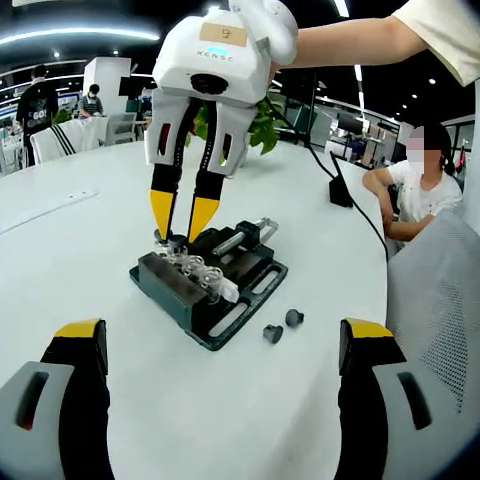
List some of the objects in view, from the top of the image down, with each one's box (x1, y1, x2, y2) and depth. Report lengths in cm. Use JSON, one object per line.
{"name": "black monitor", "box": [119, 77, 152, 100], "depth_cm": 284.0}
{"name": "green potted plant", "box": [186, 99, 279, 155], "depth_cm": 58.6}
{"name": "green potted plant", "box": [54, 109, 72, 125], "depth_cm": 198.4}
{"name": "black monitor", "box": [338, 113, 363, 135], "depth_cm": 347.1}
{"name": "grey mesh chair", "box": [106, 113, 136, 146], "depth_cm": 251.6}
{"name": "dark grey rubber stopper", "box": [168, 234, 187, 252], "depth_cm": 18.8}
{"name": "dark grey rubber stopper", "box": [285, 309, 304, 328], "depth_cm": 19.0}
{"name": "dark grey rubber stopper", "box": [263, 325, 283, 344], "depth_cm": 17.3}

